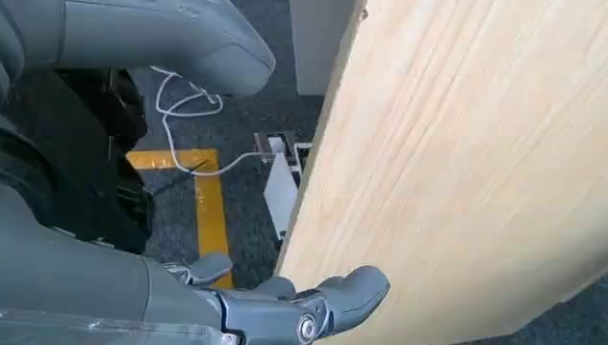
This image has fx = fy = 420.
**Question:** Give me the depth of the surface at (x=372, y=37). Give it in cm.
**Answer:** 24.8

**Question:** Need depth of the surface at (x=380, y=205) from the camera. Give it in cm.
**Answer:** 38.9

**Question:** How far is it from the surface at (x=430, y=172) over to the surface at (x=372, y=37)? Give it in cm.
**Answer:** 15.9

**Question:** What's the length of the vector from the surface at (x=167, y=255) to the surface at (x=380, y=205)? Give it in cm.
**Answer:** 56.0

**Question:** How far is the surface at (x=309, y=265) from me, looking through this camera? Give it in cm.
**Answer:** 44.6

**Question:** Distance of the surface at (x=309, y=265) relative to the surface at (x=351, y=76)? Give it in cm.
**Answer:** 24.2

